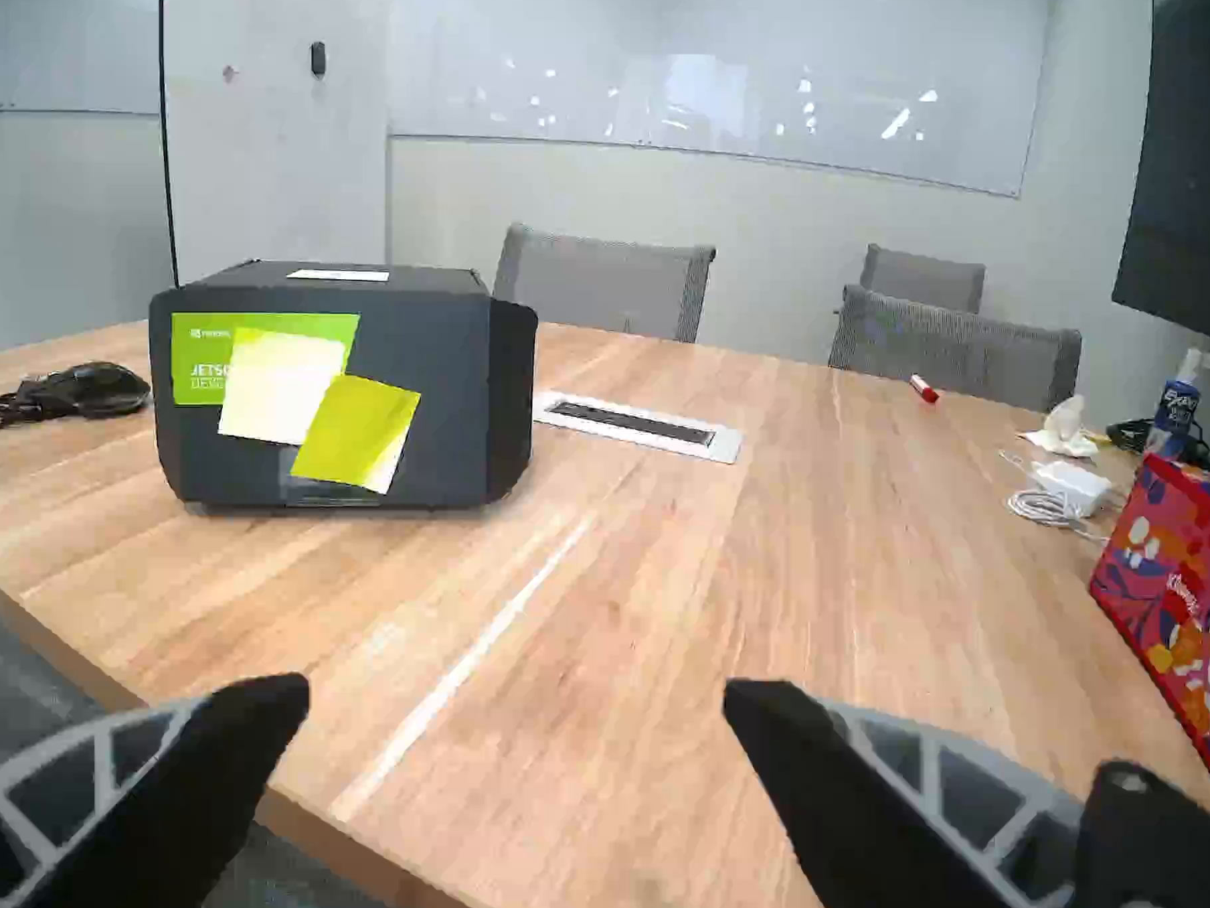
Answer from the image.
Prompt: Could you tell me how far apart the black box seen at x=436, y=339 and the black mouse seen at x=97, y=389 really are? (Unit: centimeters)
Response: approx. 41.5 centimeters

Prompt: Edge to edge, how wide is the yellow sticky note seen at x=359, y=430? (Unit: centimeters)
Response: approx. 6.4 centimeters

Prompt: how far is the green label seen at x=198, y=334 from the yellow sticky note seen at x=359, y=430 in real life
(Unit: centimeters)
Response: approx. 13.0 centimeters

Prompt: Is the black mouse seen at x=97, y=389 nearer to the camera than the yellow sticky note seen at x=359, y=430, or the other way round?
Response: the yellow sticky note

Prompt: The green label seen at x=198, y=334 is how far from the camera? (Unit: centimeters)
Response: approx. 43.6 centimeters

